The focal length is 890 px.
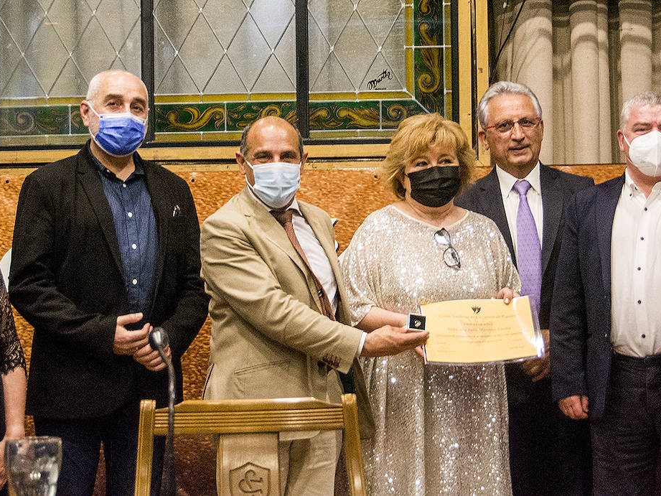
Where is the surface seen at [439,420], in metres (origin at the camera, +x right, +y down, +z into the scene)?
(0.31, 0.49, 2.55)

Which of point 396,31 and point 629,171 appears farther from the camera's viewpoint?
point 396,31

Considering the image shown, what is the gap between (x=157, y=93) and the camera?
455 cm

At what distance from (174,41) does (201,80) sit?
25 centimetres

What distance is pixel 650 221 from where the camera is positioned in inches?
106

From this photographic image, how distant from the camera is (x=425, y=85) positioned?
442cm

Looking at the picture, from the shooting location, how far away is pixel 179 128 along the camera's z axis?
4.49 metres

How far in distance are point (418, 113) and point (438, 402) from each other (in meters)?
2.13

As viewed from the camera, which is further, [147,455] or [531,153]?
[531,153]

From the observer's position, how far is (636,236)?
2678 mm

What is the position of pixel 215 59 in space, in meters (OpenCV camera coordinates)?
(-0.59, -0.97, 4.59)

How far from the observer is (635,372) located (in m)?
2.60

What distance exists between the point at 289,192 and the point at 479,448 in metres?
0.92

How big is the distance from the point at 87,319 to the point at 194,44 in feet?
7.84

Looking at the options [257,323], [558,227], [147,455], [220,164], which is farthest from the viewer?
[220,164]

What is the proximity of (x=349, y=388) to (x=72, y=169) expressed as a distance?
1082 mm

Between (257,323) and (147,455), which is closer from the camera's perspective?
(147,455)

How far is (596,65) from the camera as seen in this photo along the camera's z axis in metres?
4.67

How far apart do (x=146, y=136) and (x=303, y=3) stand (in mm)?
1025

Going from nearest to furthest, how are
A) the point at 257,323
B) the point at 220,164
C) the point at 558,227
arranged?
the point at 257,323
the point at 558,227
the point at 220,164

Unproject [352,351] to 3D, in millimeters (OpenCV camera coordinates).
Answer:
(60, 276, 2380)

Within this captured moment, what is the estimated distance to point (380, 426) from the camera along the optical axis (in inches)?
101

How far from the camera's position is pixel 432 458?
100 inches
